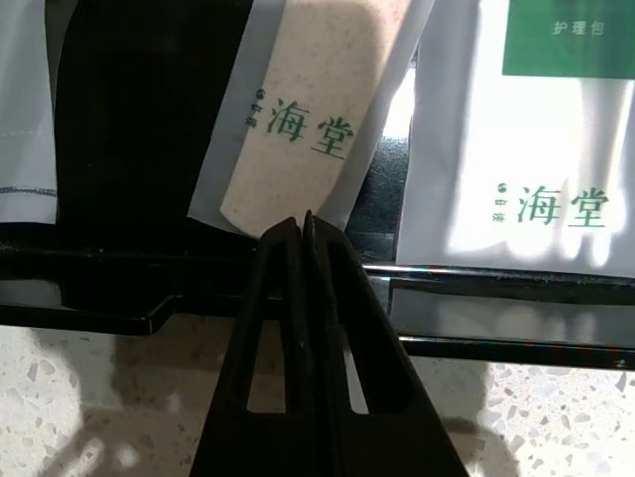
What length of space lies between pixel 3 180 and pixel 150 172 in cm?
3.9

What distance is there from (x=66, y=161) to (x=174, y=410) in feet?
0.25

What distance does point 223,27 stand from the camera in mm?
137

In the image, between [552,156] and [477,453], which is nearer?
[552,156]

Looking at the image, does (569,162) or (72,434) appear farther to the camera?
(72,434)

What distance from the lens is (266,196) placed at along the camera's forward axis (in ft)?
0.46

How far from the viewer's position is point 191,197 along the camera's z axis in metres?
0.15

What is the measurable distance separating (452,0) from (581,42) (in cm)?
2.9

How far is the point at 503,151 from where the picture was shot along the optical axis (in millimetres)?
135

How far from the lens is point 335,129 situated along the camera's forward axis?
0.446ft

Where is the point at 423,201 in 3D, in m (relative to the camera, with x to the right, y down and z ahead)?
(0.025, -0.009, 0.141)

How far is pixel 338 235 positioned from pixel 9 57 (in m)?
0.09

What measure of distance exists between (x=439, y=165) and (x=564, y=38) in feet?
0.12

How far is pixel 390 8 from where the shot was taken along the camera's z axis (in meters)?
0.13

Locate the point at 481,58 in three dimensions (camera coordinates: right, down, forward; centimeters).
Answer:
(3.5, -3.9, 13.1)

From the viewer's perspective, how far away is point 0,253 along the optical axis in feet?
0.48

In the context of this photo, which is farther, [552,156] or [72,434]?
[72,434]

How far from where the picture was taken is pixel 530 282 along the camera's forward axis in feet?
0.47

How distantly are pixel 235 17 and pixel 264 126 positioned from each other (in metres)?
0.03

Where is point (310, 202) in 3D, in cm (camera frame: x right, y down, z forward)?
(-0.2, -0.9, 14.0)

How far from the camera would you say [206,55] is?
0.14 meters
